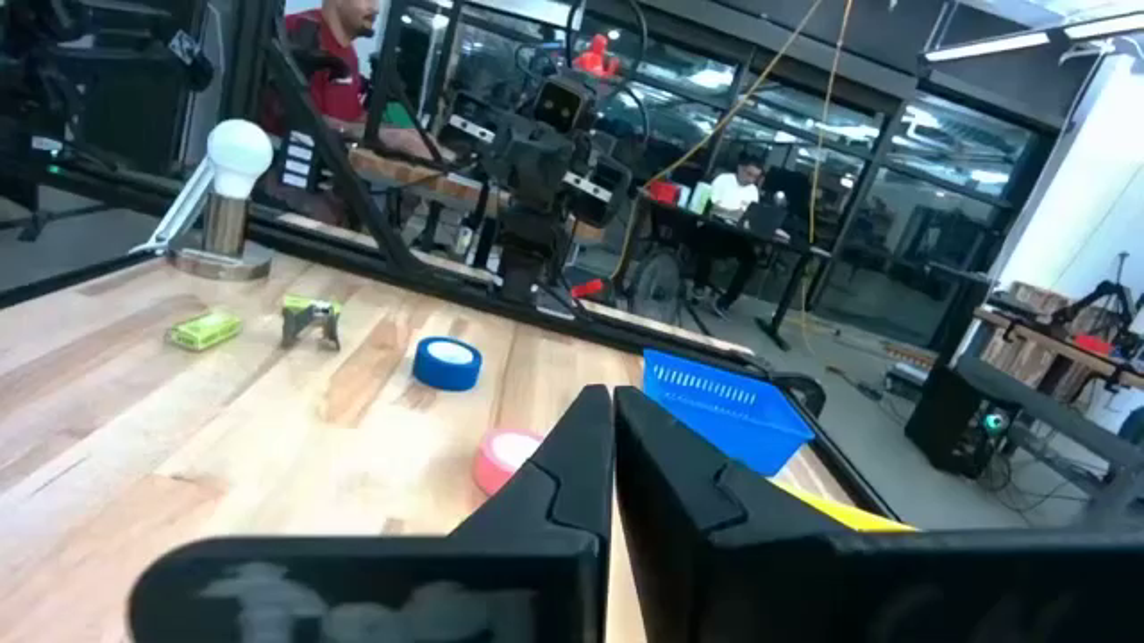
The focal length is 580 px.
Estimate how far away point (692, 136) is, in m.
3.89
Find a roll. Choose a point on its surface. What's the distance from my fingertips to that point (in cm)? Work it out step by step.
Where the fingertips would meet: pixel (624, 417), depth ≈ 10.9 cm
Roll: pixel (447, 363), depth ≈ 51.2 cm
Forward = object depth − fingertip depth = 51.2 − 10.9 = 40.3 cm
Right of the fingertips ≈ -11.6 cm
Down from the fingertips ≈ 2.1 cm
Total distance = √(forward² + right² + down²) = √(40.3² + (-11.6)² + 2.1²) = 42.0 cm
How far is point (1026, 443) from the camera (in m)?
3.10
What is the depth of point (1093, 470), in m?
3.08
